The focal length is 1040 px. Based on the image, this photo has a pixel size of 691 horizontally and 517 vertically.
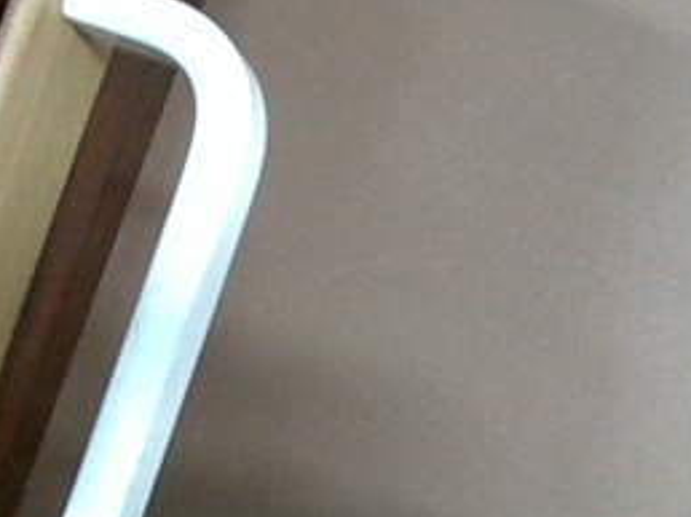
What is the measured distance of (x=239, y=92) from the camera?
13.6 cm

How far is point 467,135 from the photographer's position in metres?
0.28

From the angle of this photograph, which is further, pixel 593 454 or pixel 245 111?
pixel 593 454

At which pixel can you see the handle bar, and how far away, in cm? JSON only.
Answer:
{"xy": [151, 384], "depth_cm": 13.5}

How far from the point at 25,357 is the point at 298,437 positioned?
8.1 cm

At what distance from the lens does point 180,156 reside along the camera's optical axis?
300 millimetres

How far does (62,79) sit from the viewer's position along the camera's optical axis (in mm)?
153

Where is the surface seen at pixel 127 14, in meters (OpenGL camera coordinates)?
(-0.029, 0.033, -0.142)

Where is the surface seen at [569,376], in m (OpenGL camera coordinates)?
(0.058, -0.031, -0.269)

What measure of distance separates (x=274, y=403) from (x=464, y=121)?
0.304ft

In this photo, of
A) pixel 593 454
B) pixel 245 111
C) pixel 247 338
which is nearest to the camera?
pixel 245 111

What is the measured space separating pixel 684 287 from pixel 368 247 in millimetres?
84

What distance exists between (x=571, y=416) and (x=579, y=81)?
0.09 metres

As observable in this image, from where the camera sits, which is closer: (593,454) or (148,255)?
(593,454)

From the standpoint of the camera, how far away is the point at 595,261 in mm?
270

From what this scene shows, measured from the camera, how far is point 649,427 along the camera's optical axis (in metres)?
0.26

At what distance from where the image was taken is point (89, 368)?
29.8 cm

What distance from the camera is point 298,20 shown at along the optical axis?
11.62 inches
